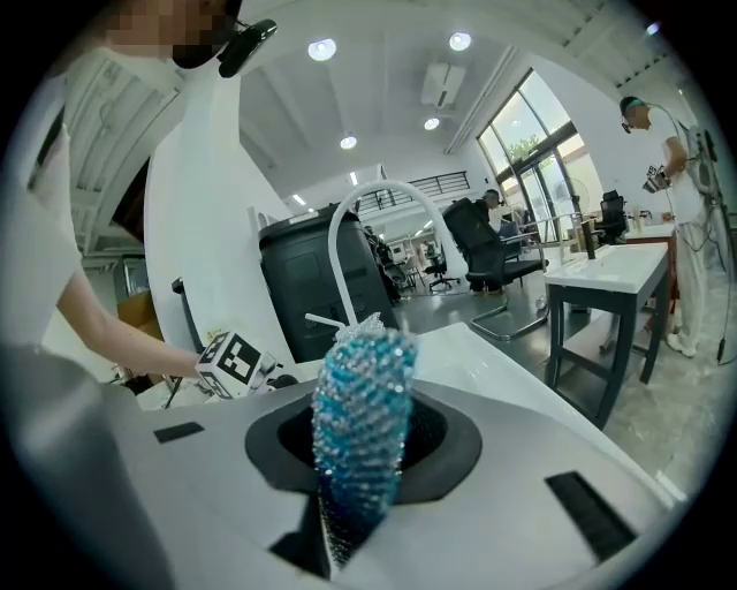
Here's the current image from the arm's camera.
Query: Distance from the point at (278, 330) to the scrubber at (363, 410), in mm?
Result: 723 millimetres.
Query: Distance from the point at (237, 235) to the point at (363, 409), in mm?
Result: 748 millimetres.
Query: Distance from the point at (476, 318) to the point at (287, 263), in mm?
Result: 1515 millimetres.
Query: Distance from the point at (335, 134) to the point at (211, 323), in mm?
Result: 6401 millimetres.
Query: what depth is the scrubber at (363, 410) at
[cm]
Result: 6 centimetres.
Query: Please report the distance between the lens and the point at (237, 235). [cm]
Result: 56 centimetres.
